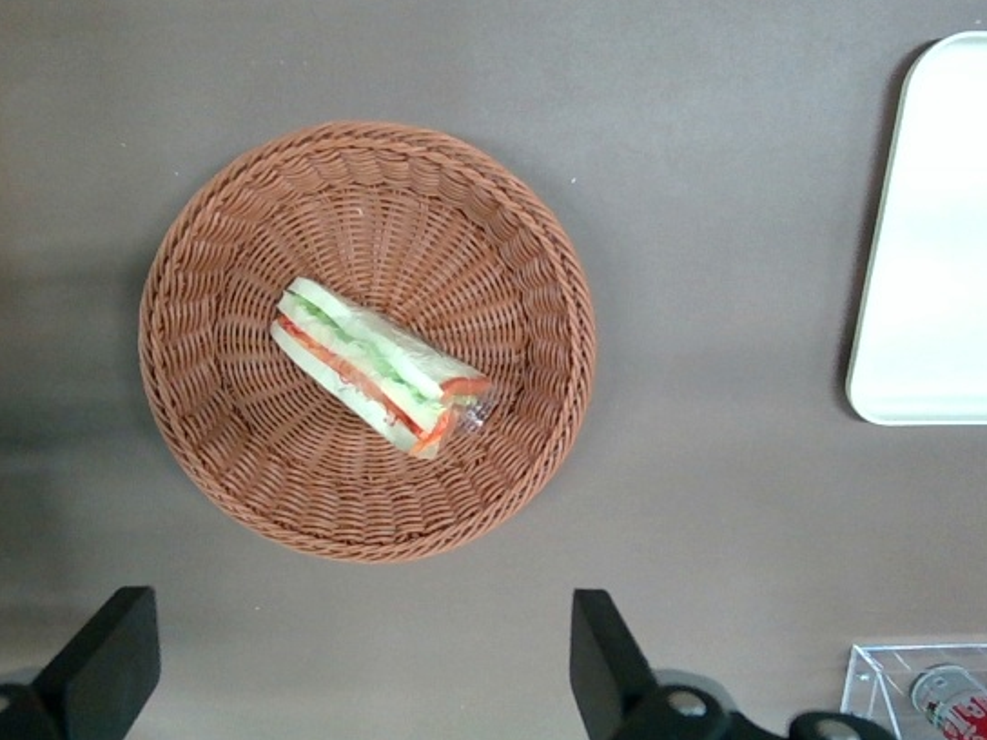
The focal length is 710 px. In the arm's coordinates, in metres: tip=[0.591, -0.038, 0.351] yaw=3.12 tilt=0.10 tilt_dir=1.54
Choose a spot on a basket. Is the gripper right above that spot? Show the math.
Basket: pixel (400, 218)
Going straight down, the gripper lands at: (398, 347)
Gap right in the picture ≈ -0.001 m
Gap up in the picture ≈ 0.070 m
Picture right, in the arm's axes = (cos(yaw), sin(yaw)) = (cos(3.12), sin(3.12)) = (-1.000, 0.022)
Picture up, in the arm's axes = (-sin(yaw), cos(yaw)) = (-0.022, -1.000)
Move = gap right · picture right + gap up · picture up = -0.001 · (-1.000, 0.022) + 0.070 · (-0.022, -1.000) = (-0.001, -0.070) m
Goal = tip + move = (0.591, -0.038) + (-0.001, -0.070) = (0.590, -0.108) m
Length of the move = √((-0.001)² + (-0.070)²) = 0.070 m
Lined up (within 0.02 m)? 0.070 ≥ 0.02, so no
